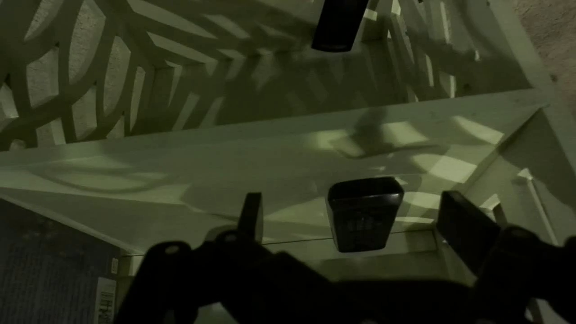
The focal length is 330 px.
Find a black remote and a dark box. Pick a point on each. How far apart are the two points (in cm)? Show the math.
Black remote: pixel (365, 216), depth: about 25.4 cm
Dark box: pixel (49, 269), depth: about 26.3 cm
Difference across the image: about 25.3 cm
Depth difference = 26.3 - 25.4 = 0.9 cm
Distance = sqrt(difference across the image^2 + depth difference^2) = sqrt(25.3^2 + 0.9^2) = 25.3 cm
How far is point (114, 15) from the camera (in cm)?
44.3
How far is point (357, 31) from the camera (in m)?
0.50
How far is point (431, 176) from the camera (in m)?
0.24
